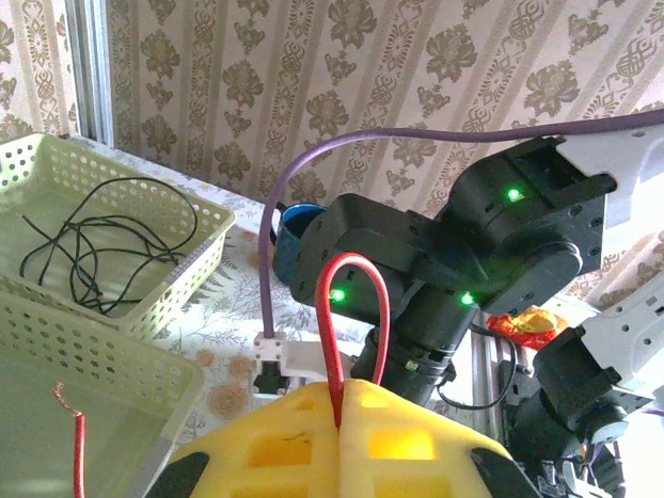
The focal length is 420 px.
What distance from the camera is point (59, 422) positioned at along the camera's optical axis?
0.34 metres

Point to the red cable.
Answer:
[325,316]

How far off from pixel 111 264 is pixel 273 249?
208mm

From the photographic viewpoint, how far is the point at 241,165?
0.73 metres

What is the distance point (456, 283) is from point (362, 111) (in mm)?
446

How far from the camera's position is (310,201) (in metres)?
0.73

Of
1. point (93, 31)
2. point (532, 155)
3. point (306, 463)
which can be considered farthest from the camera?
point (93, 31)

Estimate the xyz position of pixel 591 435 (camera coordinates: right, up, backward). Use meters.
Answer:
(0.230, -0.165, -0.363)

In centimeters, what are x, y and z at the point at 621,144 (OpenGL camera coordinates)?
(15.9, 5.7, -22.6)

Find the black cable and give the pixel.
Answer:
(104, 246)

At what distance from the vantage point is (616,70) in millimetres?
514

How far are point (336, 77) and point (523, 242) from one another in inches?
18.37

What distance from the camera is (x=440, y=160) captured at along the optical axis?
0.63 metres

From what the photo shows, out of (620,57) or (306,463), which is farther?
(620,57)

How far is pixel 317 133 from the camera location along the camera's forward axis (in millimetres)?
658

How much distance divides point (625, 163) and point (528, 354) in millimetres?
416

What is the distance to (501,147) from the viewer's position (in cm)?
59.4

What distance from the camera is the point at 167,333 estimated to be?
0.45 metres

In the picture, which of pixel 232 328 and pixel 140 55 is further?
pixel 140 55
